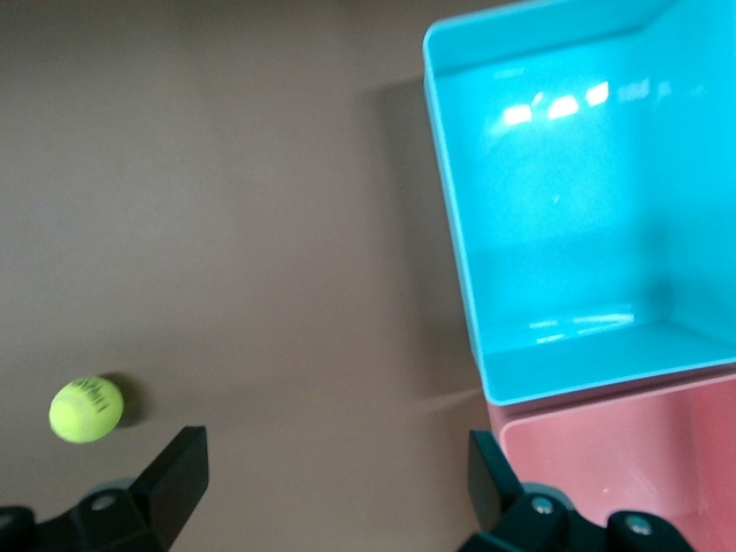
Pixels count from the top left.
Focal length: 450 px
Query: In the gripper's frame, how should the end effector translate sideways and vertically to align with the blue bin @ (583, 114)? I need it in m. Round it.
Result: Right: 0.23 meters, up: 0.19 meters
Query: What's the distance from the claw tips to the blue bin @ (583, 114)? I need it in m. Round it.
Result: 0.43 meters
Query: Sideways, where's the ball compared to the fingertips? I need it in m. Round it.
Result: Left: 0.28 meters
